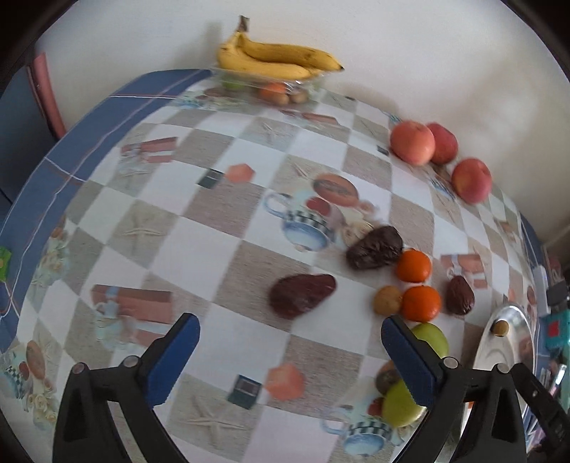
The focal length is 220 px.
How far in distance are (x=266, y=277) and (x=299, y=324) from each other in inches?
1.87

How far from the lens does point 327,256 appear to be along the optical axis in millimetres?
200

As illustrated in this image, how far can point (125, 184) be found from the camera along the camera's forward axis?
20.1cm

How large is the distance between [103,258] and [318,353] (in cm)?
22.3

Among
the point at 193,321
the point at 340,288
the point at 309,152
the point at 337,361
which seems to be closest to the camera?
the point at 193,321

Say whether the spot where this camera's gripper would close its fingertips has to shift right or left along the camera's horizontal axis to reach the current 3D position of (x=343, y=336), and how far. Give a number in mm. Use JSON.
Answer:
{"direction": "right", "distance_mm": 47}

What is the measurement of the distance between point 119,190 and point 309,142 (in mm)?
247

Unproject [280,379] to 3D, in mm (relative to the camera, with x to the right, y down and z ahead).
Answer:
(-6, 100, 148)

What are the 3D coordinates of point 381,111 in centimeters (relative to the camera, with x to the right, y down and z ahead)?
(19.0, -28.4, 35.3)

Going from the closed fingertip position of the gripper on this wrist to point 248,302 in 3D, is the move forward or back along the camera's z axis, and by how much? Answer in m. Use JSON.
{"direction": "forward", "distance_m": 0.041}

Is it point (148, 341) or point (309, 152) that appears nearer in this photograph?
point (148, 341)

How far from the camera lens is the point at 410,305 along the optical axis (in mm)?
163

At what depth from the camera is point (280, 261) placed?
0.191 metres

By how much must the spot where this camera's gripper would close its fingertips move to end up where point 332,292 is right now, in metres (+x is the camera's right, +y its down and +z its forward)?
(0.036, -0.001, 0.042)

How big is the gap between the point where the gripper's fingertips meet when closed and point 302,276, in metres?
0.037

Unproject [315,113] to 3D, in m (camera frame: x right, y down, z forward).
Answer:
(0.044, -0.225, 0.308)

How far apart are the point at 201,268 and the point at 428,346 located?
17.2 centimetres

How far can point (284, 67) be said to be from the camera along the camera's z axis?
0.819 feet

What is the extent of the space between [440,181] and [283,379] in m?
0.362

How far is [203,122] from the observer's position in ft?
0.843

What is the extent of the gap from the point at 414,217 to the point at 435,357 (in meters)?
0.208

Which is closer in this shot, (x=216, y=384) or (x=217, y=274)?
(x=216, y=384)

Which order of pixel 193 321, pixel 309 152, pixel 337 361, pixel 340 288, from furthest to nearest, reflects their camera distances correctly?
pixel 309 152
pixel 340 288
pixel 337 361
pixel 193 321

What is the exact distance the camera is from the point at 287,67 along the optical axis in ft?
0.821

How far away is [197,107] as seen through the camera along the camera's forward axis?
0.279 m

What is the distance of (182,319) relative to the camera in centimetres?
9.7
